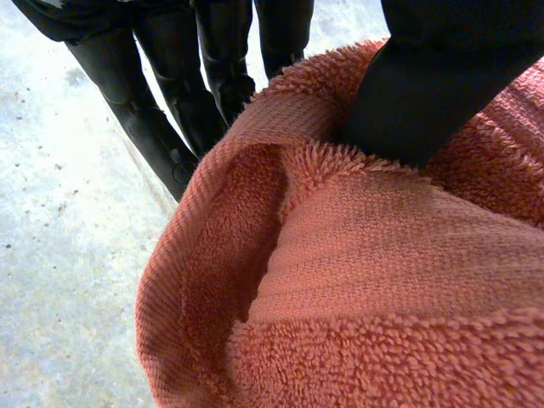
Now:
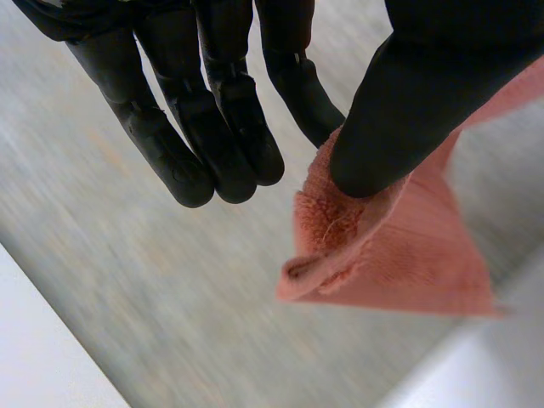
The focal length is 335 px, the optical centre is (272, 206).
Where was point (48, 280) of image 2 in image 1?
out of view
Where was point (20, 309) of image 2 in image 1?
out of view
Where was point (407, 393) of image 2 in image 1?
out of view
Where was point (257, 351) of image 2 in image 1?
out of view
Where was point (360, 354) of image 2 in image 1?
out of view
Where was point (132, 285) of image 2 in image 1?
out of view
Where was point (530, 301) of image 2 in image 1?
out of view
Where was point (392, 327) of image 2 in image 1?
out of view
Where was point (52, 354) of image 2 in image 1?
out of view
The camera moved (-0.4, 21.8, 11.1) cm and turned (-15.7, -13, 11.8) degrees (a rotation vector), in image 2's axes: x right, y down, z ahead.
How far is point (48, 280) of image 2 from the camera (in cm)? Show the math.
In image 1: out of view, so can't triangulate
Estimated depth ≈ 53.8 cm
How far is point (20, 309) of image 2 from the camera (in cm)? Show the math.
In image 1: out of view, so can't triangulate
Estimated depth ≈ 51.1 cm
